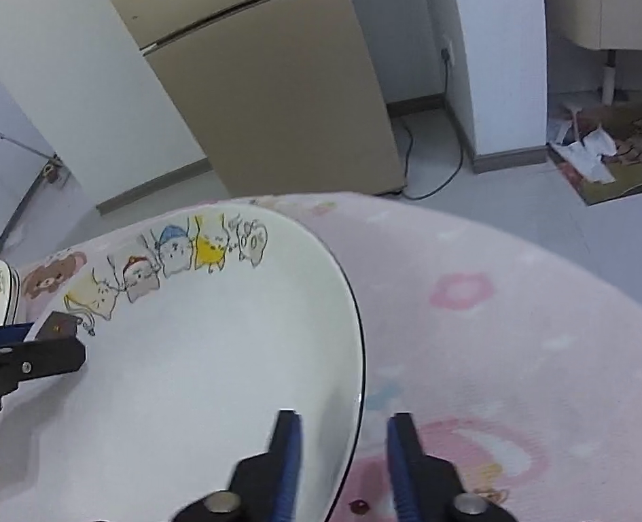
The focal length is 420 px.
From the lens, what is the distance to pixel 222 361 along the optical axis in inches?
7.38

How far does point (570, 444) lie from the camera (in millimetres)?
116

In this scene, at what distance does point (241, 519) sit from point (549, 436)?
0.360ft

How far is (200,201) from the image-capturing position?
165.2 centimetres

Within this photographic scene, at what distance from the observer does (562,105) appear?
136.1 centimetres

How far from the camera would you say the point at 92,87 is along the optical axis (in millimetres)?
1441

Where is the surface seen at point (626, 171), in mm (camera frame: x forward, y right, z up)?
(1079, 984, 330)

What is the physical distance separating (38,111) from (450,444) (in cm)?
203.3

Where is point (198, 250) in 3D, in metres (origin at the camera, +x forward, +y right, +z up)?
(0.218, -0.066, 0.007)

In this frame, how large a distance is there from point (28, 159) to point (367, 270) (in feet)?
11.432

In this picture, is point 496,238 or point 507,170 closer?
point 496,238

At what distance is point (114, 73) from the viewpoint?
1411 mm

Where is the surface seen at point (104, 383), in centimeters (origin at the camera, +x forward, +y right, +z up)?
(20.0, -12.0, -6.3)

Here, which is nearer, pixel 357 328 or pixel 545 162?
pixel 357 328

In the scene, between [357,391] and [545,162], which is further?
[545,162]

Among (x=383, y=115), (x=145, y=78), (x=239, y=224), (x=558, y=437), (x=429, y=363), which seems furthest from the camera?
(x=145, y=78)

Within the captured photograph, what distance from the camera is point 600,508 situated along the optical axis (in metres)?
0.097

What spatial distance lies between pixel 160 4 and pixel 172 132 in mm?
894

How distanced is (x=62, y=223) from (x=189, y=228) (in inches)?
93.50

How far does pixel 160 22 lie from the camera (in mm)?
837

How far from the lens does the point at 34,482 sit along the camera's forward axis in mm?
154

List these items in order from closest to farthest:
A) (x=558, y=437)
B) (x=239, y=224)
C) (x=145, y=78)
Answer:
1. (x=558, y=437)
2. (x=239, y=224)
3. (x=145, y=78)

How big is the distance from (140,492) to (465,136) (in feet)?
4.546
